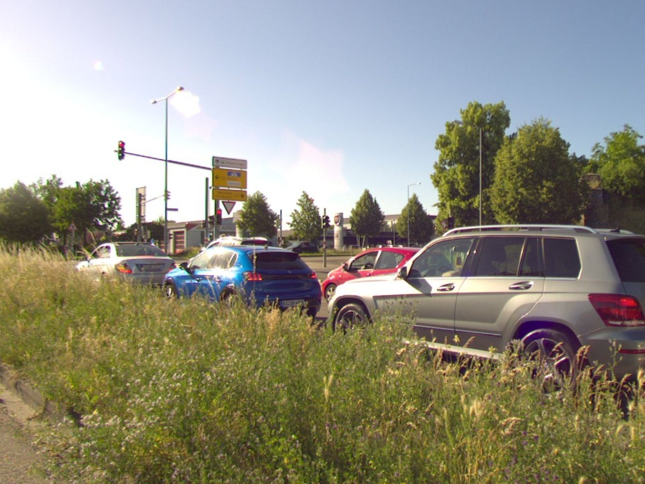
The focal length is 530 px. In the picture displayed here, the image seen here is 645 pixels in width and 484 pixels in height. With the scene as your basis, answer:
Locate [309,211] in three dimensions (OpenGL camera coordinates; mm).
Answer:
(-1645, 4201, -75749)

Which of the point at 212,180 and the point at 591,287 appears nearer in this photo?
the point at 591,287

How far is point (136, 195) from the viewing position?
54.4m

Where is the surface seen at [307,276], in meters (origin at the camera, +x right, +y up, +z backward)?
(-0.25, -0.61, -9.88)

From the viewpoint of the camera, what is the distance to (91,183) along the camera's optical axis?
7808 cm

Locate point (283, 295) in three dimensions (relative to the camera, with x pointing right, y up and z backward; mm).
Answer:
(-650, -900, -9465)

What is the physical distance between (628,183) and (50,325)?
113ft

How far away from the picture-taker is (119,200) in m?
80.4

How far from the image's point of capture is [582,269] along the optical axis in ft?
15.5

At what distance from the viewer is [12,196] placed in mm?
70684

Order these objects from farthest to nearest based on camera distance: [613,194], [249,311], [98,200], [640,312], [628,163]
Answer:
1. [98,200]
2. [628,163]
3. [613,194]
4. [249,311]
5. [640,312]

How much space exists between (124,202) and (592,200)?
6734cm

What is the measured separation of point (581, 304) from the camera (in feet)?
14.7

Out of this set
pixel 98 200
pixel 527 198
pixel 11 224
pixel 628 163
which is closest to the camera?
pixel 527 198

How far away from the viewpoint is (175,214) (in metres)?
41.8

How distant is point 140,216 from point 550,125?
39203 mm

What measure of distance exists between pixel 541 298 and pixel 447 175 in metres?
41.0

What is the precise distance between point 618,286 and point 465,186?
3690cm

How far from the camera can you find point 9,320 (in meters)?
7.64

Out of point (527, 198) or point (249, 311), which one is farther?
point (527, 198)

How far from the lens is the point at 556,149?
25.5 m

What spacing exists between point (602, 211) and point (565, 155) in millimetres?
3520

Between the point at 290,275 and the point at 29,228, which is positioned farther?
the point at 29,228
